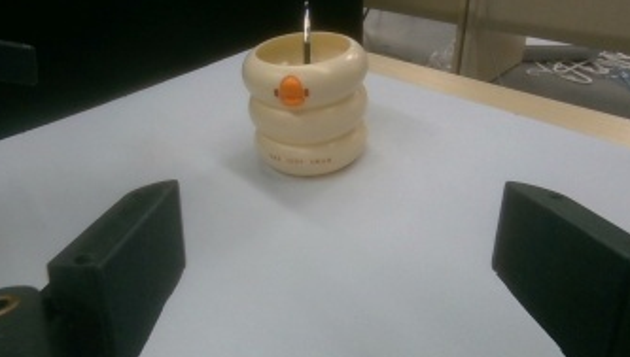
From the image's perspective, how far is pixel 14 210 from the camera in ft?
1.14

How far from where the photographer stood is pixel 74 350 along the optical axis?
0.06 meters

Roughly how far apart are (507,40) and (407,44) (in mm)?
737

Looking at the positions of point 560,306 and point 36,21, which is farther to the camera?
point 36,21

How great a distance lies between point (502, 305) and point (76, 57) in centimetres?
78.8

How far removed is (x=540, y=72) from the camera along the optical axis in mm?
2131

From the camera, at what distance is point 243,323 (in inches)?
9.70

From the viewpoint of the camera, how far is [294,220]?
31.7cm

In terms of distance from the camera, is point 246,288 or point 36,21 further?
point 36,21

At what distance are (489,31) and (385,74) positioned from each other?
1.40m

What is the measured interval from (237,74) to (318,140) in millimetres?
278

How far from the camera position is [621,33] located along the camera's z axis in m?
1.39

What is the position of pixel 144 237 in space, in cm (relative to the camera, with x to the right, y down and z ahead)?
(-3.1, 1.1, 7.5)

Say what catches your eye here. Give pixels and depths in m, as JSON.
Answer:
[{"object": "cup", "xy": [311, 102], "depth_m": 0.308}]

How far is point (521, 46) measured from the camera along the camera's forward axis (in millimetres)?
2168

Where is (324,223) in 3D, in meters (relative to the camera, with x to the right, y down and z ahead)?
(0.007, 0.034, 0.312)

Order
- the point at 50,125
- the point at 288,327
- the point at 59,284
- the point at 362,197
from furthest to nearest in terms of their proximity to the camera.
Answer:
the point at 50,125
the point at 362,197
the point at 288,327
the point at 59,284

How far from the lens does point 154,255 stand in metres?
0.08
